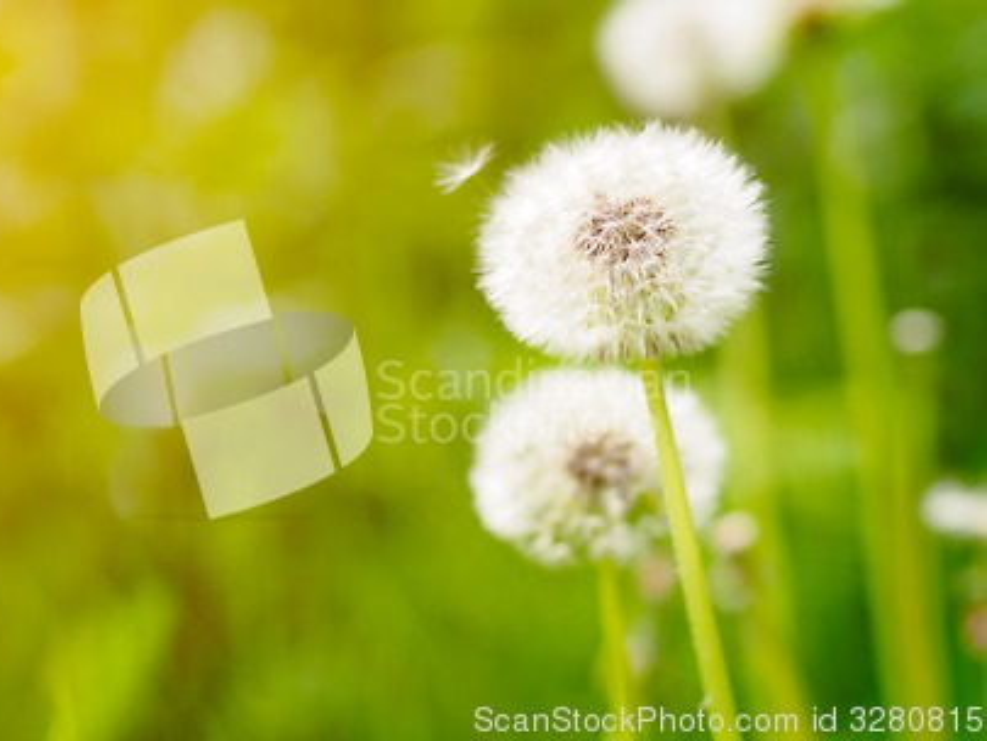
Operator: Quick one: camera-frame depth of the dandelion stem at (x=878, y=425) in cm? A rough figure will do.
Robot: ~44cm
